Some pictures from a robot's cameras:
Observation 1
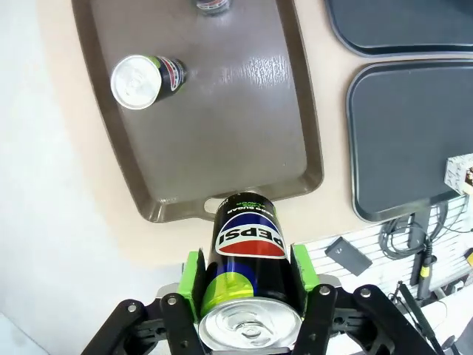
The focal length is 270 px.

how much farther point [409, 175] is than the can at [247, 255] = 9.4 inches.
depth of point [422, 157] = 15.2 inches.
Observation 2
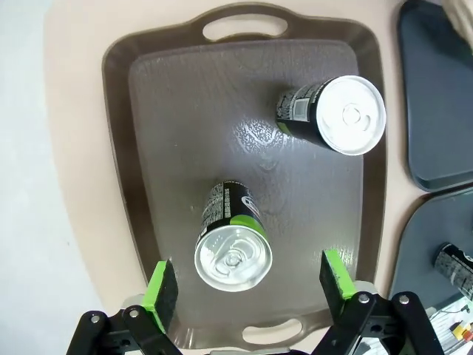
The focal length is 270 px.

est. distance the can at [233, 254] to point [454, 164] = 14.4 inches.
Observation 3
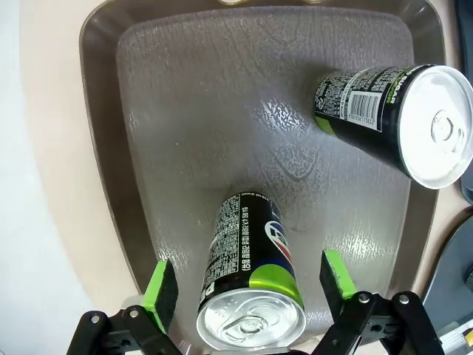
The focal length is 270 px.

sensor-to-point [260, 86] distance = 7.5 inches.
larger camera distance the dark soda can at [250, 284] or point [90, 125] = Point [90, 125].
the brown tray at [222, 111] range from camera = 7.8 inches.
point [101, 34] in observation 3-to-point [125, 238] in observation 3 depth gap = 2.0 inches.
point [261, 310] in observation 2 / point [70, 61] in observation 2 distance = 15.5 inches.
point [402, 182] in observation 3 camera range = 8.7 inches.
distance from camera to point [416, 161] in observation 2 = 11.9 inches.
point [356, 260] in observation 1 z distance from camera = 26.0 inches.
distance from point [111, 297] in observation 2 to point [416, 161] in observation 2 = 18.0 inches.
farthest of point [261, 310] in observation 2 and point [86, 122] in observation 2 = Point [261, 310] in observation 2.
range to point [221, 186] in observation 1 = 16.1 inches.
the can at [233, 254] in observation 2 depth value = 6.9 inches.
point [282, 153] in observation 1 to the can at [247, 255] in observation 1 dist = 9.8 inches.
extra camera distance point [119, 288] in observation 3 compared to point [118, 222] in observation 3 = 2.5 inches.
